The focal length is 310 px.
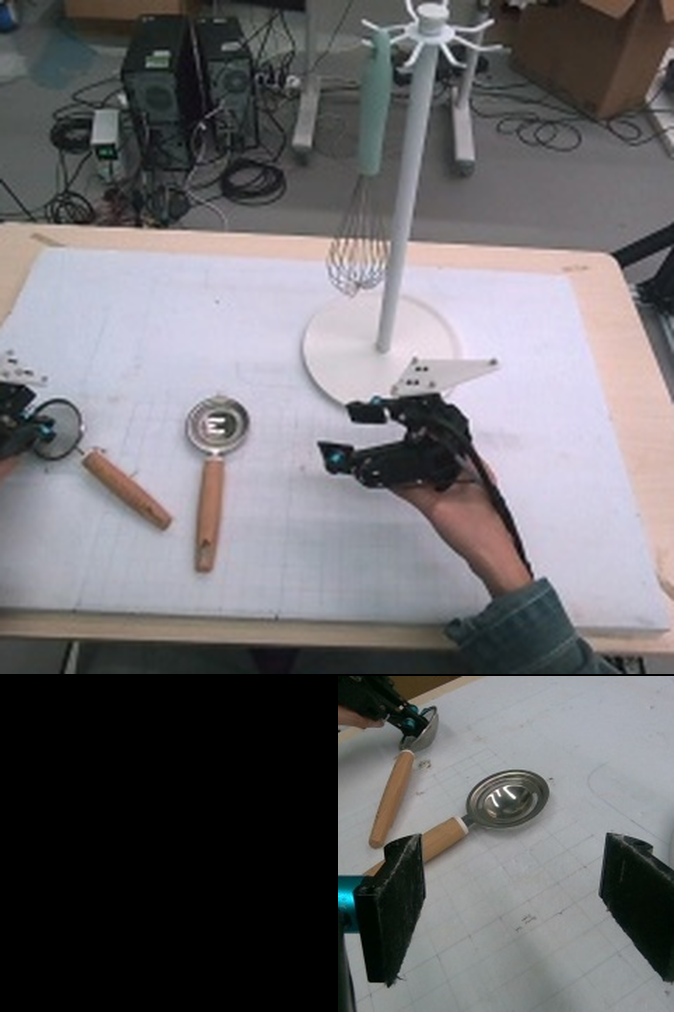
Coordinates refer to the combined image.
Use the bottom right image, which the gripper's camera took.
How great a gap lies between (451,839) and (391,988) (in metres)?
0.116

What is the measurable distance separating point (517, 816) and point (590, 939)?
11.1cm

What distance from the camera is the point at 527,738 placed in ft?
1.145

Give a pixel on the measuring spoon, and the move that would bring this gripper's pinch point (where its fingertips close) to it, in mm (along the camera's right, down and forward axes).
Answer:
(507, 798), offset (1, -47, 158)

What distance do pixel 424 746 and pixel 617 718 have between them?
0.752ft

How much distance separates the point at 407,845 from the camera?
3.68 inches

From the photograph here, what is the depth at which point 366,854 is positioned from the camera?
271mm

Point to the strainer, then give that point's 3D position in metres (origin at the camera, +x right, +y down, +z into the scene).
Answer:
(425, 734), at (-0.101, -0.138, 0.373)

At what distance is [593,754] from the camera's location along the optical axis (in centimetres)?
30.5

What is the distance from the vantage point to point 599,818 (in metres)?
0.249

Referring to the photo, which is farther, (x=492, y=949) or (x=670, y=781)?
(x=670, y=781)

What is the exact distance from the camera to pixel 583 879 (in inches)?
8.44

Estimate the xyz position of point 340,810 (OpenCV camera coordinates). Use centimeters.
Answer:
(-18.6, -3.7, 32.6)

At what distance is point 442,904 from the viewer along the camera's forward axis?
22.1 cm

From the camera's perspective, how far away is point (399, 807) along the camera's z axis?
295mm

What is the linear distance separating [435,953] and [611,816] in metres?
0.168

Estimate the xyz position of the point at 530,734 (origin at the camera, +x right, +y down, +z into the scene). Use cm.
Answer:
(2.7, -12.7, 35.4)

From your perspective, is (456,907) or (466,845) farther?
(466,845)

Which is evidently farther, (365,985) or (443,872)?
(443,872)
